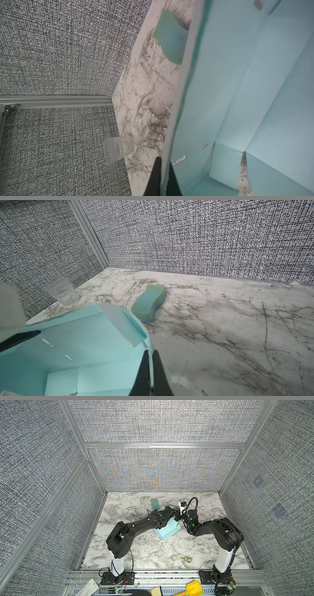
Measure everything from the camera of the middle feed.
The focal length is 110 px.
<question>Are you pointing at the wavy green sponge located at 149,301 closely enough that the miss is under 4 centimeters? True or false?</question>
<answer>False.</answer>
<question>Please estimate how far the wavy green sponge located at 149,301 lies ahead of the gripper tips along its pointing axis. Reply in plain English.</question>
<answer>The forward offset of the wavy green sponge located at 149,301 from the gripper's fingertips along the tool axis is 18.5 centimeters.</answer>
